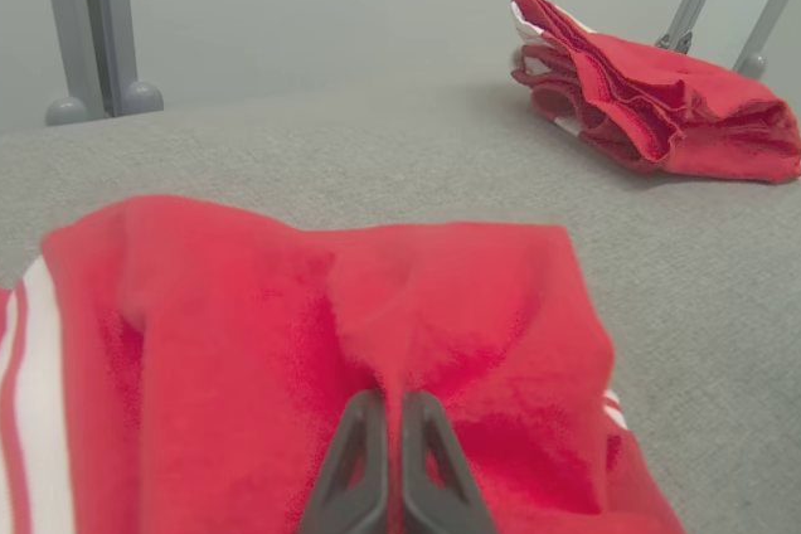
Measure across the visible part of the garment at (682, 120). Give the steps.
True size ≈ 19.5 cm
Edge pixels: (521, 44), (800, 175)
Size in the image = sqrt((800 - 521)^2 + (175 - 44)^2) = 308 px
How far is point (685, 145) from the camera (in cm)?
34.6
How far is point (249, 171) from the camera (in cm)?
28.4
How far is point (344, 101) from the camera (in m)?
0.375
